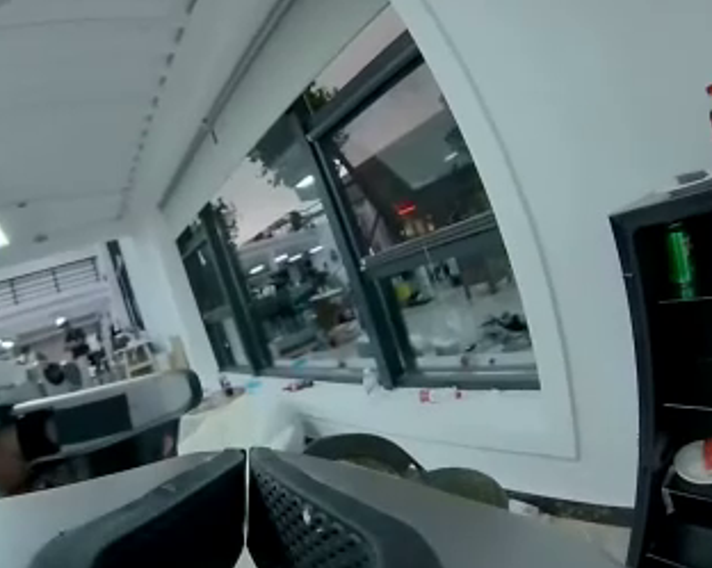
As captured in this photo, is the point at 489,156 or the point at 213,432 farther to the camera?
the point at 213,432

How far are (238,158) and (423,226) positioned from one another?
1.389 m

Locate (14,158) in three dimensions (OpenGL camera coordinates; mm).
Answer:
(-2481, 1003, -1673)

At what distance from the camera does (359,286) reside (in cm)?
186.5

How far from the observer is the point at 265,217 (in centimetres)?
232.3

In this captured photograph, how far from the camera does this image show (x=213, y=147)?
236.6 cm

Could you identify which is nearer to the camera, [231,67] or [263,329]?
[231,67]

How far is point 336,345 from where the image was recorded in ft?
7.466

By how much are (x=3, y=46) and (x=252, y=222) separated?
6.447 feet

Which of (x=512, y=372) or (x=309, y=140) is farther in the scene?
(x=309, y=140)

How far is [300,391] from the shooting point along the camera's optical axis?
7.367 feet

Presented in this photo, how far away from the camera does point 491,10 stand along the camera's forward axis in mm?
870

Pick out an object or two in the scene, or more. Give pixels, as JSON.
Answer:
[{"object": "plate", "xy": [704, 459]}]

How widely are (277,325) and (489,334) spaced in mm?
1617

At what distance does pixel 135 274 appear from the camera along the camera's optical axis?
336.3cm

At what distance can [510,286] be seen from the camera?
1.513 meters

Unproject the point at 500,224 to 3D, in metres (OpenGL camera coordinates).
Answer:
(0.439, 0.174, -1.060)

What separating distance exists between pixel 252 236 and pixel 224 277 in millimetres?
569
